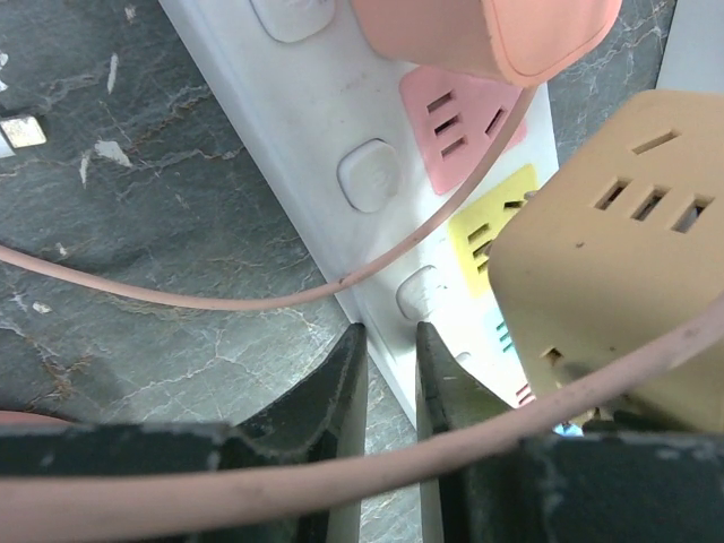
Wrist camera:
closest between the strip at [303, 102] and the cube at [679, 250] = cube
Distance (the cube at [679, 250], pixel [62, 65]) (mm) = 120
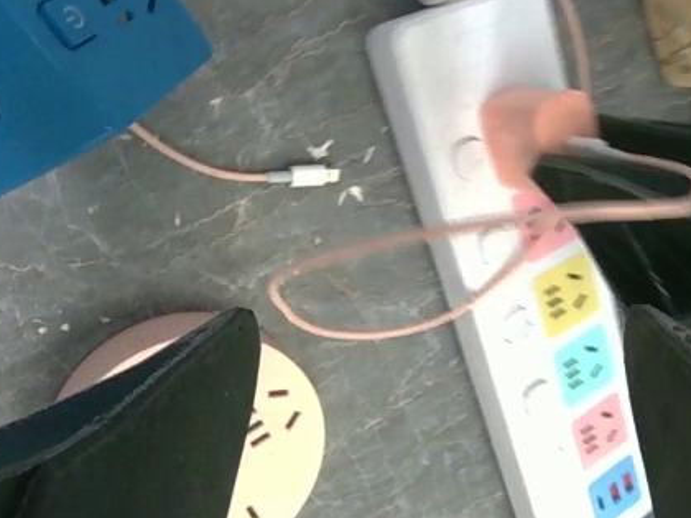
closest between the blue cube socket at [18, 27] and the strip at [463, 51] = blue cube socket
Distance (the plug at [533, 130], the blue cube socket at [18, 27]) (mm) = 170
